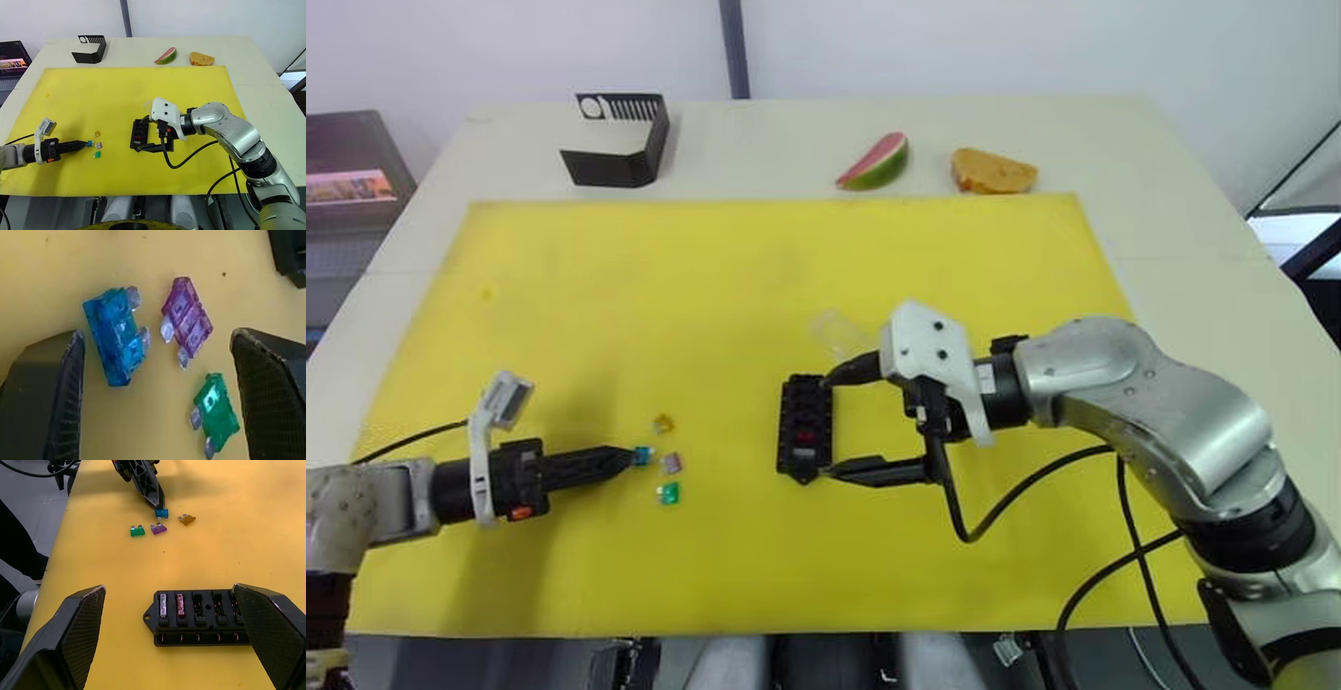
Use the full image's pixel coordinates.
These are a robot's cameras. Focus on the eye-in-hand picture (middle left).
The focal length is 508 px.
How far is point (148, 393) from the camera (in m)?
0.120
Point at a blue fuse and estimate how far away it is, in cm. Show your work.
Location: (116, 337)
Endpoints: (107, 290), (134, 373)
Size in the image = sqrt((134 - 107)^2 + (373 - 290)^2) = 87 px
True size ≈ 1.9 cm
Depth = focal length * true size / size in the image = 508 * 1.9 / 87 = 11.1 cm
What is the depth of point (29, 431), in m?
0.064
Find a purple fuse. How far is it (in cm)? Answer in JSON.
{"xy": [184, 317], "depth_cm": 13.6}
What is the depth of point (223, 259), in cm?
17.1
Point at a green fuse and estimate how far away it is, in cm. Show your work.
Location: (217, 411)
Endpoints: (202, 384), (223, 447)
Size in the image = sqrt((223 - 202)^2 + (447 - 384)^2) = 66 px
True size ≈ 1.9 cm
Depth = focal length * true size / size in the image = 508 * 1.9 / 66 = 14.6 cm
